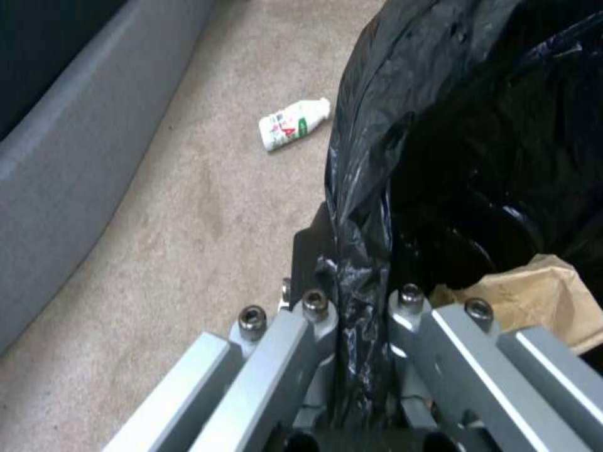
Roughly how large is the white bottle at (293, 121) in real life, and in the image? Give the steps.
Actual size ≈ 14.5 cm
Edges: (261, 136), (329, 105)
Size in the image = √((329 − 261)² + (136 − 105)²) = 75 px
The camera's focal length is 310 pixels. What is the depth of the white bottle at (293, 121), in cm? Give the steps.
Depth = focal length × actual size ÷ size in the image = 310 × 14.5 ÷ 75 = 59.9 cm
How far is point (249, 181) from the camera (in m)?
0.606
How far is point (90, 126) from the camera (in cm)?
52.7
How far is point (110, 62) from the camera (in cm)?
54.9
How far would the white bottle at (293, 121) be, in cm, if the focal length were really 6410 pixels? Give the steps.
Depth = focal length × actual size ÷ size in the image = 6410 × 14.5 ÷ 75 = 1239.3 cm
